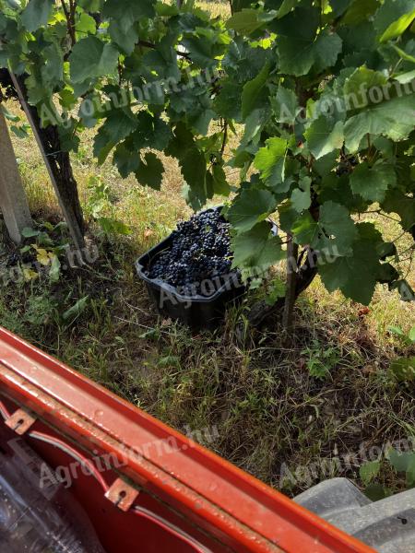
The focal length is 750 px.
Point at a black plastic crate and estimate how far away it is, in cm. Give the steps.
Location: (195, 303)
Edge pixels: (139, 276), (235, 301)
Size in the image = √((235 - 139)² + (301 - 276)²) = 99 px
Physical size ≈ 35.6 cm
Distance from the camera = focal length × physical size / size in the image = 750 × 35.6 / 99 = 269.7 cm
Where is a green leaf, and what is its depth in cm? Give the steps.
Location: (353, 269)
Edge pixels: (342, 291), (372, 236)
Size in the image = √((372 - 342)² + (291 - 236)²) = 63 px
Physical size ≈ 16.8 cm
Distance from the camera = focal length × physical size / size in the image = 750 × 16.8 / 63 = 200.0 cm
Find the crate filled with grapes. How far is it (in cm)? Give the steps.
Location: (194, 271)
Edge pixels: (184, 323), (207, 209)
Size in the image = √((207 - 184)² + (323 - 209)²) = 116 px
Physical size ≈ 42.3 cm
Distance from the camera = focal length × physical size / size in the image = 750 × 42.3 / 116 = 273.5 cm
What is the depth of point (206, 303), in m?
2.626
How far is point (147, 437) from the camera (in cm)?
161.3
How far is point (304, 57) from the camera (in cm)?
182.7
